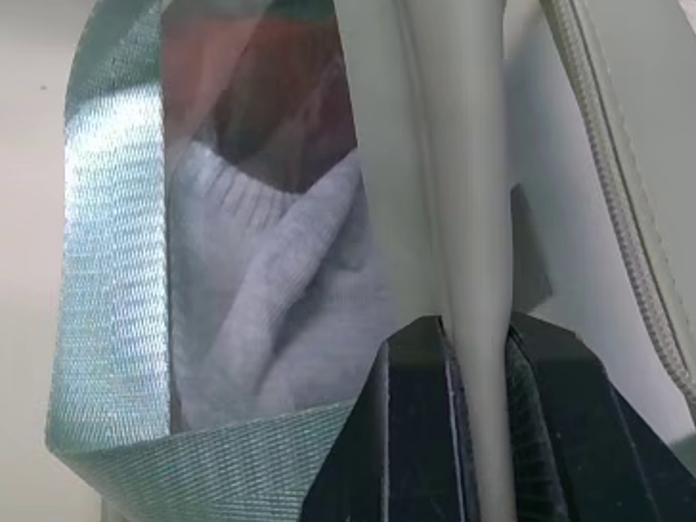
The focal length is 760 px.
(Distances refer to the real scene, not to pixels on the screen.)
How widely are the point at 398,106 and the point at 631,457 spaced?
0.055m

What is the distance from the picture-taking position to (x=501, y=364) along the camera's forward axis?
0.264 feet

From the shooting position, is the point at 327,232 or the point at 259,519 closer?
the point at 259,519

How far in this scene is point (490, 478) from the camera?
0.238 feet

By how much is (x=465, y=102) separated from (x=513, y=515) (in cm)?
4.8

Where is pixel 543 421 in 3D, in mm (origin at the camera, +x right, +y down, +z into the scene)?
(18, 15, 68)

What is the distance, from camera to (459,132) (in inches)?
3.57

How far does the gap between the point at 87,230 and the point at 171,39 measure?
0.050 m

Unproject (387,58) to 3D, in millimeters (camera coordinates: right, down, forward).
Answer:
(5, -27, 103)

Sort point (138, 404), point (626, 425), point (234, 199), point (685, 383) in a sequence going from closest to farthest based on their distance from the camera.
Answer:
point (626, 425)
point (685, 383)
point (138, 404)
point (234, 199)

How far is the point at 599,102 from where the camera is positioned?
109 mm

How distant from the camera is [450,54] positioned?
94mm

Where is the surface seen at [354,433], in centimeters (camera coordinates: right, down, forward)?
(0.1, 1.6, 7.1)

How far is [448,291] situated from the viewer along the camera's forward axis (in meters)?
0.085

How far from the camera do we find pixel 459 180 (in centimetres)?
8.9

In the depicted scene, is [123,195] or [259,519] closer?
[259,519]

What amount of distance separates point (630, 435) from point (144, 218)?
0.354 feet

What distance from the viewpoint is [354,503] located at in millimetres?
63

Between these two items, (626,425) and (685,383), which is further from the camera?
(685,383)

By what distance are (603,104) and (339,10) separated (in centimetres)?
4.0

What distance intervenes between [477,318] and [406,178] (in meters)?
0.024

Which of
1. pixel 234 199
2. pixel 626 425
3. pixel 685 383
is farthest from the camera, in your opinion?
pixel 234 199

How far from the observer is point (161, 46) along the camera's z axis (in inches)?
6.59
